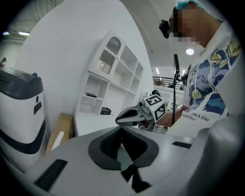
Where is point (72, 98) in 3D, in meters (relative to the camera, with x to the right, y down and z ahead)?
(-0.654, -0.004, 0.631)

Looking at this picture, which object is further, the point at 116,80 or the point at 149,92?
the point at 149,92

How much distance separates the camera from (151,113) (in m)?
0.191

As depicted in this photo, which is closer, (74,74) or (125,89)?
(74,74)

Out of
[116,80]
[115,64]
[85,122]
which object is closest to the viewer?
[85,122]

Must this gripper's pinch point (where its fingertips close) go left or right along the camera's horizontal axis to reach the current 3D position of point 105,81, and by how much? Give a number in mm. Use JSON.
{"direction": "left", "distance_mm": 213}

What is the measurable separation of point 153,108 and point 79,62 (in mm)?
911

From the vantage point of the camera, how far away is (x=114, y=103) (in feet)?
3.807

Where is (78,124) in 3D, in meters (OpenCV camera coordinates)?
(-0.392, 0.245, 0.425)

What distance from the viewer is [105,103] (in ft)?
3.329

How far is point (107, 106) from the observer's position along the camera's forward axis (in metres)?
1.060

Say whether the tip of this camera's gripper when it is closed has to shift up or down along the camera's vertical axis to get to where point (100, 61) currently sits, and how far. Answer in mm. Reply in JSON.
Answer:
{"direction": "up", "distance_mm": 448}

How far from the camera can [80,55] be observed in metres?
0.553

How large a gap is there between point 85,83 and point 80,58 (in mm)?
402

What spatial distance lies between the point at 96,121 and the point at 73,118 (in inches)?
13.22

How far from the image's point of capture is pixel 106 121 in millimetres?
692

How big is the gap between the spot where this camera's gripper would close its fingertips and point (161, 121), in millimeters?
220

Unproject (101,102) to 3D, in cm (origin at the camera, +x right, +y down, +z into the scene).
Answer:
(-27.3, 5.7, 74.0)

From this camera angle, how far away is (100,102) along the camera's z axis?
0.755 metres

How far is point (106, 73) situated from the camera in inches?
24.82

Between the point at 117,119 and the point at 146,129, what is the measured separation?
0.399ft

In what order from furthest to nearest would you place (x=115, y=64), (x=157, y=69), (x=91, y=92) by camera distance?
1. (x=157, y=69)
2. (x=91, y=92)
3. (x=115, y=64)

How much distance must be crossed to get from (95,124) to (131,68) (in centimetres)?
103.1

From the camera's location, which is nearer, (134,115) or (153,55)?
(134,115)

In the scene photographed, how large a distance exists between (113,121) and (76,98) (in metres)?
0.575

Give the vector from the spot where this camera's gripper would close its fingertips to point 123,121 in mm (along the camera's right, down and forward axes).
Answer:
(-1, 27, 77)

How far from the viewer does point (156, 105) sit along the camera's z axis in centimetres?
17.6
